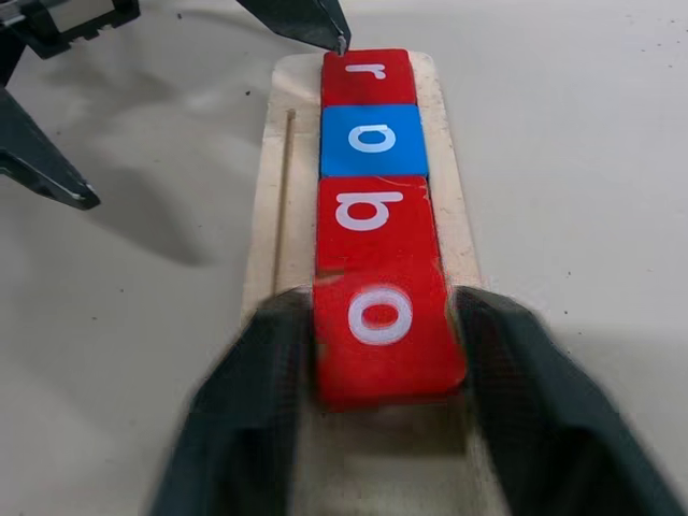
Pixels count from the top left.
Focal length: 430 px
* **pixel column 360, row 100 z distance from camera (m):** 0.14
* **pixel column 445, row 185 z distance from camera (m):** 0.13
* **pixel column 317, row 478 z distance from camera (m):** 0.09
